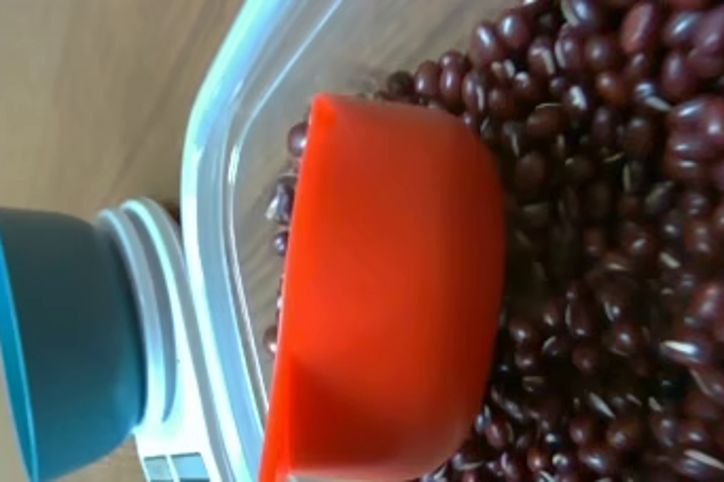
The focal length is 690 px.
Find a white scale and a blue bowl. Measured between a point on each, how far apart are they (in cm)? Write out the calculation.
White scale: pixel (189, 478), depth ≈ 39.8 cm
Blue bowl: pixel (68, 324), depth ≈ 34.1 cm
Difference in the image plane ≈ 10.4 cm
Depth difference = 39.8 - 34.1 = 5.7 cm
Distance = √(difference in the image plane² + depth difference²) = √(10.4² + 5.7²) = 11.9 cm
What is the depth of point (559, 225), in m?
0.125
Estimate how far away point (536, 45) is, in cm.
11.9
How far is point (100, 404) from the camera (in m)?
0.361
